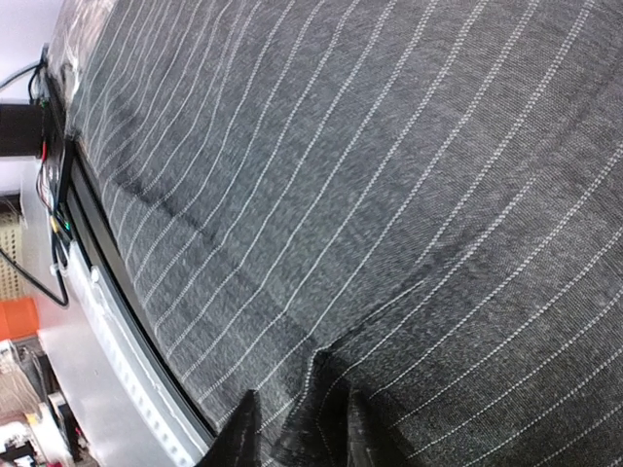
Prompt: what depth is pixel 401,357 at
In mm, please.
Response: 82 millimetres

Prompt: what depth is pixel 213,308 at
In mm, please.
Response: 115 millimetres

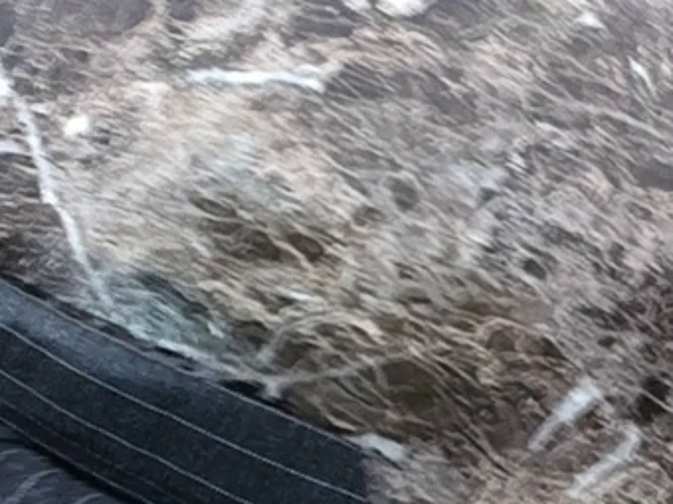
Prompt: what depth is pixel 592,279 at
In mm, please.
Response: 167 millimetres

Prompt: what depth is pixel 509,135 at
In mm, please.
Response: 181 millimetres

